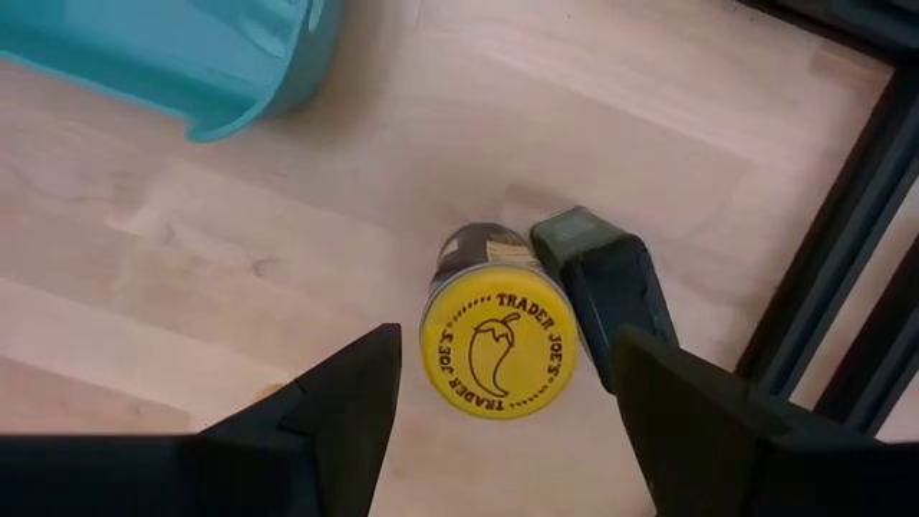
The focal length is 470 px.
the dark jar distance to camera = 16.4 centimeters
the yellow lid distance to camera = 13.8 centimeters
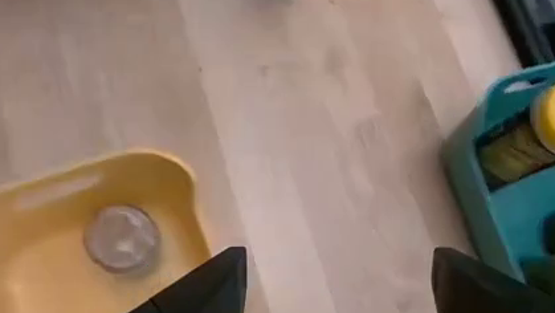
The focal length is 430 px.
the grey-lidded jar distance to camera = 23.7 centimeters
